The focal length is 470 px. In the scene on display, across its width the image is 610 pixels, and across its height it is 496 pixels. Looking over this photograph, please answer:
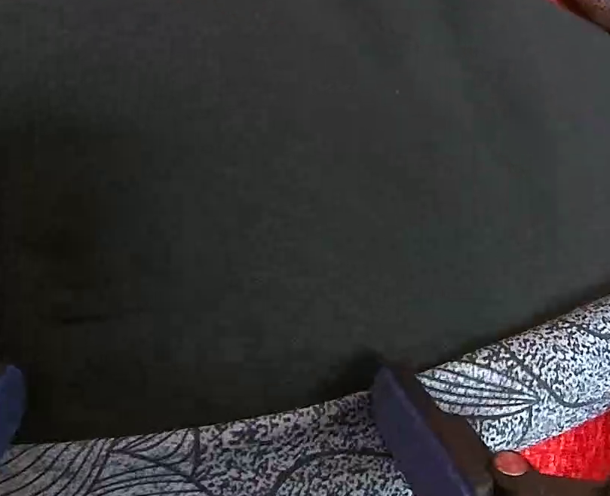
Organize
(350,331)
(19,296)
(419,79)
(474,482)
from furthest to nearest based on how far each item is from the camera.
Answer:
(419,79) → (350,331) → (19,296) → (474,482)

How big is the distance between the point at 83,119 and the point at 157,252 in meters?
0.041

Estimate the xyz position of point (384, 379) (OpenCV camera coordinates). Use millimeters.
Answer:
(20, 31, 108)

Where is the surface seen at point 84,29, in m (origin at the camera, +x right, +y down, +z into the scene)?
(-0.062, -0.065, 0.115)

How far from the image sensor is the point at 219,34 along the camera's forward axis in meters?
0.131

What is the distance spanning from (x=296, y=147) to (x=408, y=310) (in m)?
0.054

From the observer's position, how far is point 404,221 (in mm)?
131

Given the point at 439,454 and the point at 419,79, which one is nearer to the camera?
the point at 439,454

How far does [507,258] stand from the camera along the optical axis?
5.48 inches

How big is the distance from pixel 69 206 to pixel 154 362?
0.044 meters

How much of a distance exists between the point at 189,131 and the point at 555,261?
0.126m

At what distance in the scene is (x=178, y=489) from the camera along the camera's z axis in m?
0.095

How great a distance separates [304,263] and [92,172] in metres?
0.059

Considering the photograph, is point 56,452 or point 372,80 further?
point 372,80

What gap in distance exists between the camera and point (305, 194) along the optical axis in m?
0.124

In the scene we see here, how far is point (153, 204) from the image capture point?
11.1 cm

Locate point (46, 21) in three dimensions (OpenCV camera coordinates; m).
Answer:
(-0.074, -0.069, 0.111)

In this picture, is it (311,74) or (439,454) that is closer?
(439,454)

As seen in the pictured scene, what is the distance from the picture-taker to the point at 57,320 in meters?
0.099

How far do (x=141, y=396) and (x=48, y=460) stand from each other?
0.091 ft

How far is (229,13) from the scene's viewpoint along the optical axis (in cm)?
13.5

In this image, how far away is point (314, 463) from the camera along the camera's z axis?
0.107 metres

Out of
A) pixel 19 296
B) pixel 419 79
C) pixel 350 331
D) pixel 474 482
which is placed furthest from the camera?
pixel 419 79
